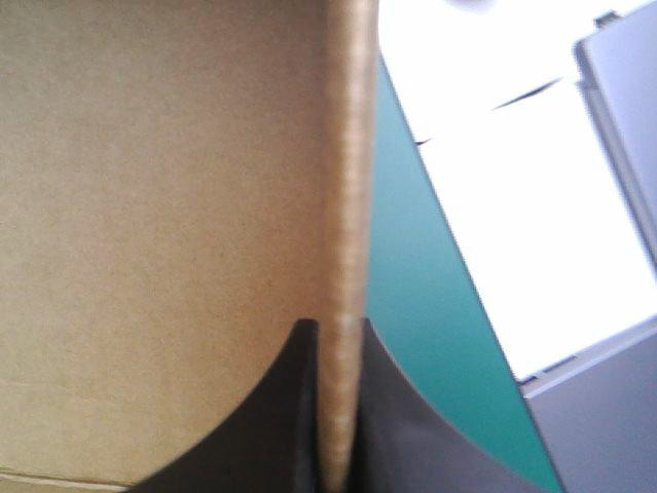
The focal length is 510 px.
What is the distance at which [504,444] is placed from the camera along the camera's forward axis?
0.265 meters

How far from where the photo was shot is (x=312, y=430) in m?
0.079

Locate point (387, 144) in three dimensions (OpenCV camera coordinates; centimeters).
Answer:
(2.8, -4.8, 23.7)

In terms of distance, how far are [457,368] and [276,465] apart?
0.678 ft

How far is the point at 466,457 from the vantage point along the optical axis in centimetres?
6.9

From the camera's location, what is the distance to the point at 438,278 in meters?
0.250

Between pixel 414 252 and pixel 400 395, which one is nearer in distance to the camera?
pixel 400 395

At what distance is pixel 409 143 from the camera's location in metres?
0.238

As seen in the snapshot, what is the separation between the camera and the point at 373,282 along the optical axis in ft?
0.805

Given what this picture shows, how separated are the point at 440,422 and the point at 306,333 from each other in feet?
0.124

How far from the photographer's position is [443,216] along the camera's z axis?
0.244m

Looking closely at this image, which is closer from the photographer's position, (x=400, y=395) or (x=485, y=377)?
(x=400, y=395)

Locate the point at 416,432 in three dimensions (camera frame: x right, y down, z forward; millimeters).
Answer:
(13, 27, 75)

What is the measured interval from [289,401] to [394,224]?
168 millimetres

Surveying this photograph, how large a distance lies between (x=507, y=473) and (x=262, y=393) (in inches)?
1.56

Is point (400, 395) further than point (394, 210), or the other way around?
point (394, 210)

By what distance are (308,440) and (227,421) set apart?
13mm

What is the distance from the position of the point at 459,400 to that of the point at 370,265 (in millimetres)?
82

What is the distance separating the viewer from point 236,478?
62mm

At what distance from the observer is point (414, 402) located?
3.35 inches

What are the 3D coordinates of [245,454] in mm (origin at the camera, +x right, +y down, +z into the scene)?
(-11, 27, 68)
